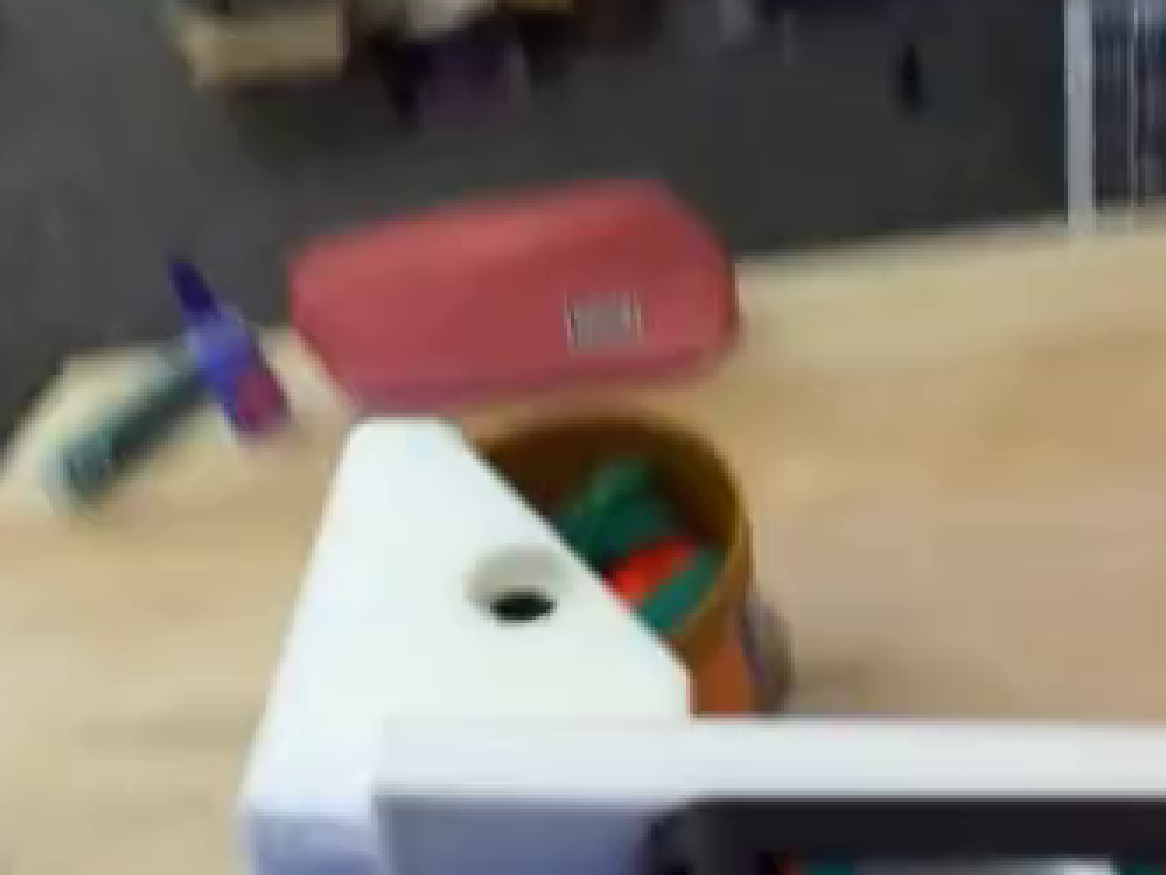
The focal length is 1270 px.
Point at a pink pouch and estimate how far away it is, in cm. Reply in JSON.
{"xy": [512, 292], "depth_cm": 64.6}
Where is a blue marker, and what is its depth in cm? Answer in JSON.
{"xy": [215, 348], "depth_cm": 68.0}
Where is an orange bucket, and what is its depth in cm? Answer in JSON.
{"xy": [632, 537], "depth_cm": 47.6}
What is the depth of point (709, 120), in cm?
274.7
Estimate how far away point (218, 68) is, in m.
3.211
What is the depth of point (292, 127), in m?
3.146
